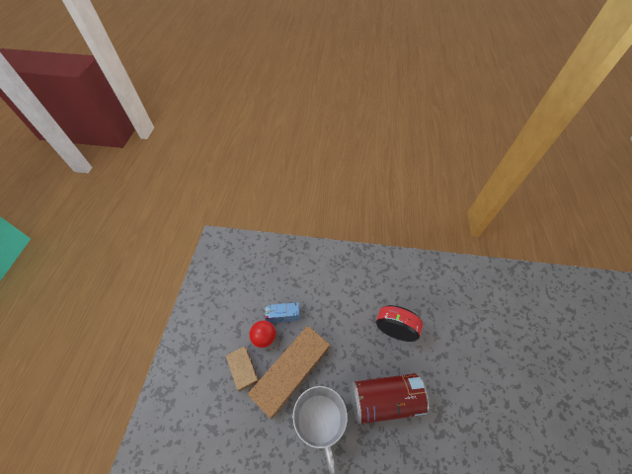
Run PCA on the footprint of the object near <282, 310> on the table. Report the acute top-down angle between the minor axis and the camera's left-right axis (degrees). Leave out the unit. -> 84
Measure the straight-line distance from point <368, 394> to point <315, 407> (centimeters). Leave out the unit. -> 10.9
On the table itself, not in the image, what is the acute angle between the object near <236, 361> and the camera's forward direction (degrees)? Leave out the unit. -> 27
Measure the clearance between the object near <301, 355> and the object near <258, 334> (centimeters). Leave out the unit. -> 3.1
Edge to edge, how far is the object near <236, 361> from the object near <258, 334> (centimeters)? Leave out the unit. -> 1.4
